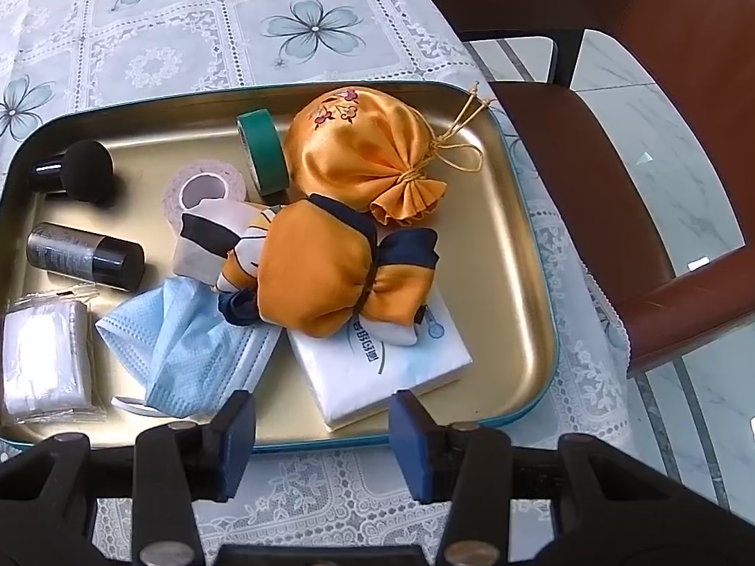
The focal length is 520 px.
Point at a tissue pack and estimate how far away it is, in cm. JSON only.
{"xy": [387, 365], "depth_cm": 23.8}
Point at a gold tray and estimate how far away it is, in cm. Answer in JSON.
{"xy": [525, 275], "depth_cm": 27.4}
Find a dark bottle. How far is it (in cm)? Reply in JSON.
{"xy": [85, 254], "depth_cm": 26.9}
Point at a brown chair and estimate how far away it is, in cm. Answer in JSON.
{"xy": [699, 108], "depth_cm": 54.0}
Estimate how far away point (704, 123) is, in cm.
53.9
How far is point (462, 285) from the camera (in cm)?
28.3
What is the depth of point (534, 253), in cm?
25.9
